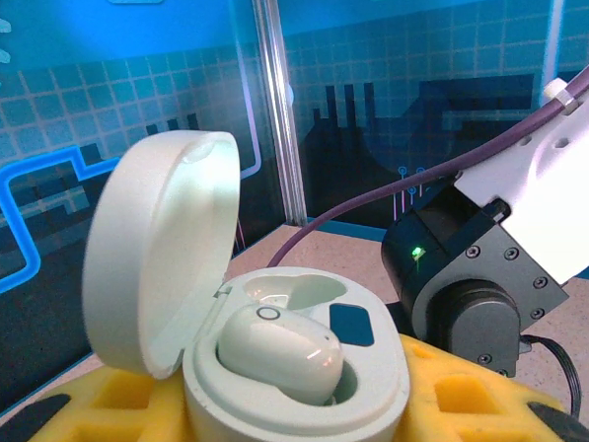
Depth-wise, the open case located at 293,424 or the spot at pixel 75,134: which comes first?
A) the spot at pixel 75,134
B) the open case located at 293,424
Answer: B
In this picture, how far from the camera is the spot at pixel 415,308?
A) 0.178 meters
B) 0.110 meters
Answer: A
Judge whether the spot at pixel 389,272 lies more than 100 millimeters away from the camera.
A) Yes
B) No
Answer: A
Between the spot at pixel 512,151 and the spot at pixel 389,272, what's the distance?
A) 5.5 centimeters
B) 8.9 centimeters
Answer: B
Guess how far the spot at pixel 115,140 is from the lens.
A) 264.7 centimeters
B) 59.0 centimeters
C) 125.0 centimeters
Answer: B
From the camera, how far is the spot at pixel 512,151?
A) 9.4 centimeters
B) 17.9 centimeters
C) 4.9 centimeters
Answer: B
